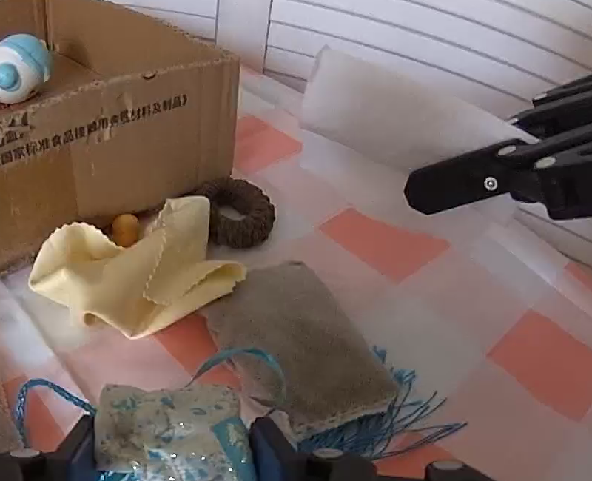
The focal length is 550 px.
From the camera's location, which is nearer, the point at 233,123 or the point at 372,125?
the point at 372,125

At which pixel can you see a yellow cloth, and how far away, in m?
[140,268], 0.216 m

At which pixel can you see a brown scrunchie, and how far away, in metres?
(244, 212), 0.293 metres

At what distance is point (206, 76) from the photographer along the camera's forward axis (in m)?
0.259

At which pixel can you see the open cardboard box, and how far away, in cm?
(7, 186), 20.7 cm

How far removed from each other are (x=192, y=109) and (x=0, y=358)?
0.482ft

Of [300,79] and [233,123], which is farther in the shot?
[300,79]

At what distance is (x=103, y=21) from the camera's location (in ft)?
1.166

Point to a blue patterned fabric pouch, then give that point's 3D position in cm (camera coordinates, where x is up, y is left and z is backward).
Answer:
[177,438], at (-4.9, 2.8, -12.8)

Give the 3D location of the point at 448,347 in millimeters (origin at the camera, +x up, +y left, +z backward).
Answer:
(-47, -72, -246)

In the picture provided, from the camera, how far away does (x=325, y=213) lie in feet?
1.022

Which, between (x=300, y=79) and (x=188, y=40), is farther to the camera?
(x=300, y=79)

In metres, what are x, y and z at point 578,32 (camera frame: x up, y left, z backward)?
(0.174, -0.242, -0.394)

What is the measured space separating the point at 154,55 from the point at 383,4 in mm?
221

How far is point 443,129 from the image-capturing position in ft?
0.697

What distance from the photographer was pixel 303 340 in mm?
221

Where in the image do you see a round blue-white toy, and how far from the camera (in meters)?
[15,69], 0.312 meters

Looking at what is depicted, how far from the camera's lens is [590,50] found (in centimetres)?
39.7

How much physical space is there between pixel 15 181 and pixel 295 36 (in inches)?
13.52

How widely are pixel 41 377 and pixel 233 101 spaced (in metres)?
0.167

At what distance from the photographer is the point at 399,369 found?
231mm

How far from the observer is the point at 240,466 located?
0.126m
